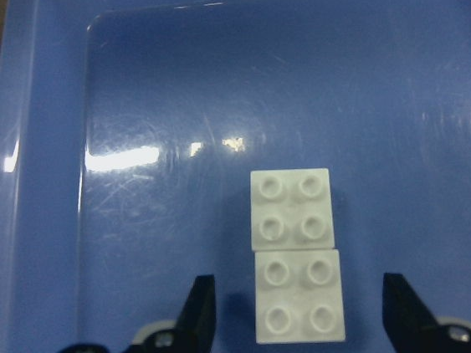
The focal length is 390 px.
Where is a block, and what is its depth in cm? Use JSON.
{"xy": [298, 296], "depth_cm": 14.9}
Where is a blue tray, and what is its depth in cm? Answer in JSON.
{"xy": [164, 74], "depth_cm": 19.9}
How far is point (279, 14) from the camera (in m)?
0.210
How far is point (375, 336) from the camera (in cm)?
15.9
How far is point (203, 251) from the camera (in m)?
0.170
